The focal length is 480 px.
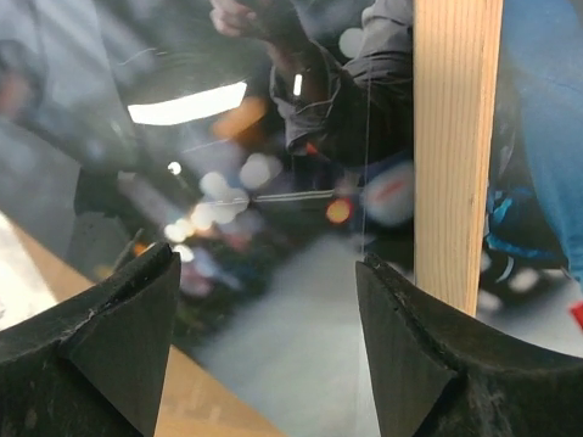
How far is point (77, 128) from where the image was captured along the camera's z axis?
159 millimetres

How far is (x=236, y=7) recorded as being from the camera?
127 millimetres

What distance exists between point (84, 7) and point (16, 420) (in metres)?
0.116

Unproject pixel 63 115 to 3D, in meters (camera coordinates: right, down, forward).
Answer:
(-0.076, -0.035, 0.157)

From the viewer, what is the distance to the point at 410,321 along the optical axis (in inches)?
3.61

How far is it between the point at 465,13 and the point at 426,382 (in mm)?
82

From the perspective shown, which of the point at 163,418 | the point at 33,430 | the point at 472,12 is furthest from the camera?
the point at 163,418

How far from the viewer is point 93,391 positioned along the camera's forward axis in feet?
0.285

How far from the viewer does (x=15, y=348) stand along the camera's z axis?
0.248ft

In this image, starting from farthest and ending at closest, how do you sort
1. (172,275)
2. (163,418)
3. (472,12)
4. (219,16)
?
(163,418) → (172,275) → (219,16) → (472,12)

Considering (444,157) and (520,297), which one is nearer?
(444,157)

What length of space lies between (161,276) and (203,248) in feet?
0.151

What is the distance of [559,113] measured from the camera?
0.127 meters

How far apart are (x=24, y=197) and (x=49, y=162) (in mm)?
24

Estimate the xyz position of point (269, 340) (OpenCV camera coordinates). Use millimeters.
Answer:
(-9, 50, 200)

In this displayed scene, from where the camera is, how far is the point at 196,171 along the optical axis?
0.524 ft

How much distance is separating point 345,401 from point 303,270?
0.074m

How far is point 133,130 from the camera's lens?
0.510 feet

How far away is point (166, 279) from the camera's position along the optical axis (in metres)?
0.140

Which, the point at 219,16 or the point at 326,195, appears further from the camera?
the point at 326,195

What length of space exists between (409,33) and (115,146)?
0.101 meters

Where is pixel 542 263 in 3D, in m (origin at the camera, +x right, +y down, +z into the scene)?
(0.081, 0.014, 0.154)

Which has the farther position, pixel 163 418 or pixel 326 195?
pixel 163 418
